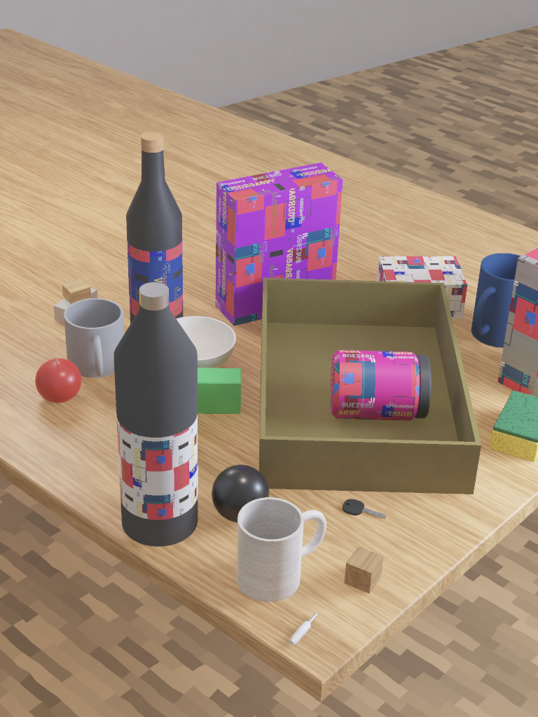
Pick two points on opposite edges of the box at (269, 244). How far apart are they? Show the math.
Real size ≈ 18.0 cm
Opposite edges: (216, 244), (338, 244)
Apparent size = 338 - 216 = 122 px
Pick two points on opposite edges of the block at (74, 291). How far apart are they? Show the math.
Real size ≈ 4.0 cm
Opposite edges: (63, 295), (89, 287)
Apparent size = √((89 - 63)² + (295 - 287)²) = 27 px
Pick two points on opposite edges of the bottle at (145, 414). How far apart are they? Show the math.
Real size ≈ 8.6 cm
Opposite edges: (116, 414), (197, 414)
Apparent size = 197 - 116 = 81 px
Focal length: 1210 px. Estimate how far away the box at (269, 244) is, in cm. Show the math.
Distance = focal length × real size / apparent size = 1210 × 18.0 / 122 = 178.5 cm
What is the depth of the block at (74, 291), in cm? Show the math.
Distance = focal length × real size / apparent size = 1210 × 4.0 / 27 = 179.3 cm
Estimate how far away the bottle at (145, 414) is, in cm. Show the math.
Distance = focal length × real size / apparent size = 1210 × 8.6 / 81 = 128.5 cm
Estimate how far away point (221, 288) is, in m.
1.767
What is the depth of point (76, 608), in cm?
243.2
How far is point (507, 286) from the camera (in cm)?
167.6
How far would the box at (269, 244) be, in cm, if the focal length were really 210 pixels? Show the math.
Distance = focal length × real size / apparent size = 210 × 18.0 / 122 = 31.0 cm
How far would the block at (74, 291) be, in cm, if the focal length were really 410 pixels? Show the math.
Distance = focal length × real size / apparent size = 410 × 4.0 / 27 = 60.7 cm
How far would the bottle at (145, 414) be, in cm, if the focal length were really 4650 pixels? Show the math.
Distance = focal length × real size / apparent size = 4650 × 8.6 / 81 = 493.7 cm
